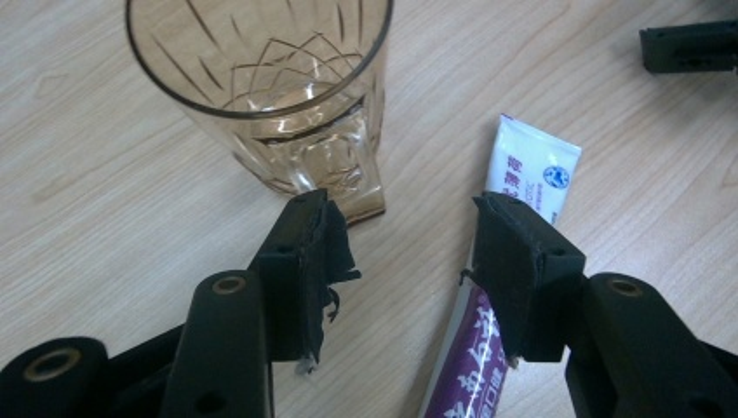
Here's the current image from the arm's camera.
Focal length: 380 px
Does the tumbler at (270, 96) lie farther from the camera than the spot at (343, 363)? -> Yes.
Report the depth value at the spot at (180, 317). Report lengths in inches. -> About 7.2 in.
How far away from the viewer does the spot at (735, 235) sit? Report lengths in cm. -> About 18.9 cm.
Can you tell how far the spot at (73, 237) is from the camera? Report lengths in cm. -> About 19.5 cm.
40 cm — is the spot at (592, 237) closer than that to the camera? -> Yes.
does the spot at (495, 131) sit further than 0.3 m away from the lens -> No.
